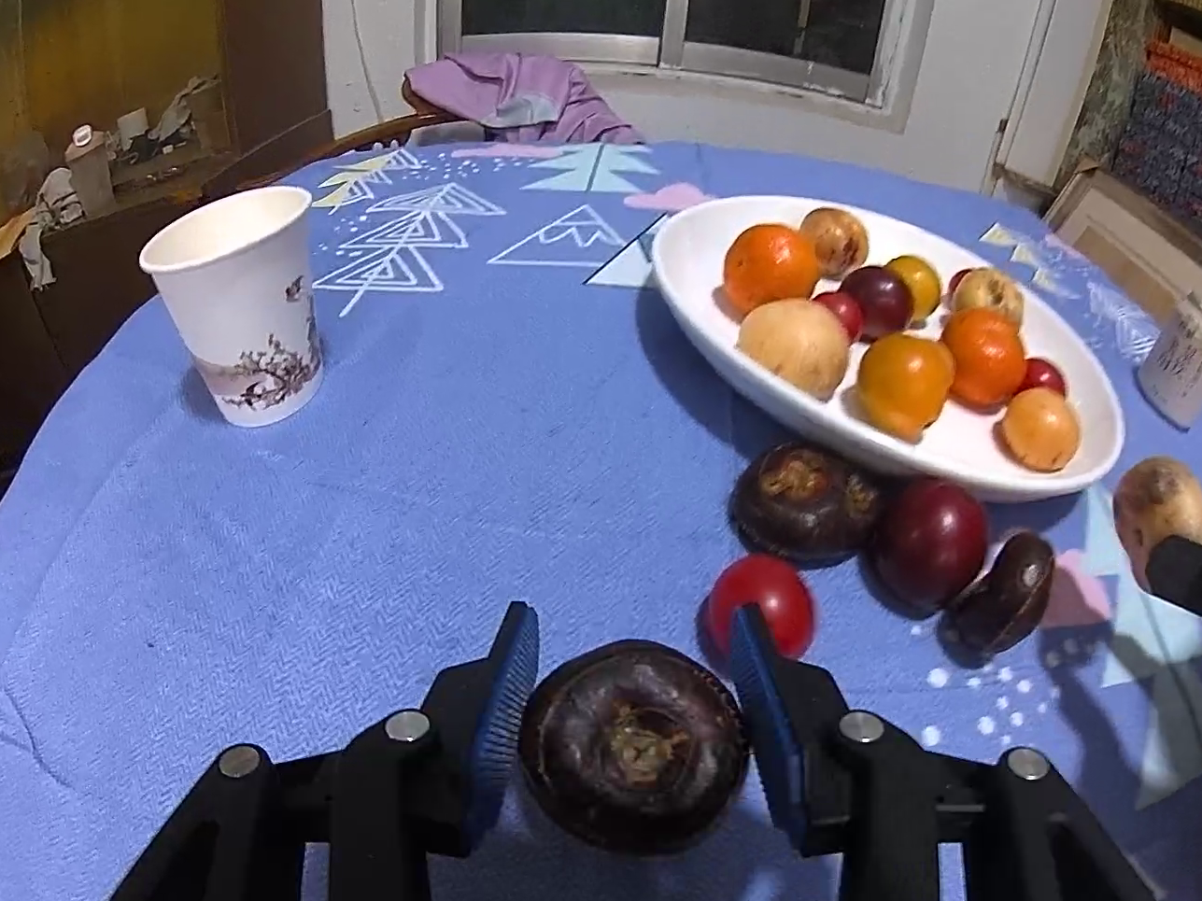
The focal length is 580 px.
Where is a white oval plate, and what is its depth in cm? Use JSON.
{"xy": [1048, 340], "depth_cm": 27.3}
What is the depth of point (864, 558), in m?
0.184
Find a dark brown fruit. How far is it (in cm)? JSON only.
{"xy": [632, 749], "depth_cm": 9.5}
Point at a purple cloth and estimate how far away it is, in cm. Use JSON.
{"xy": [529, 100], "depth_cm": 83.7}
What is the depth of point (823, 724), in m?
0.080
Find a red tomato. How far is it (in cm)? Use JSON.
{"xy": [762, 580], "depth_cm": 14.4}
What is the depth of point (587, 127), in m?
0.838
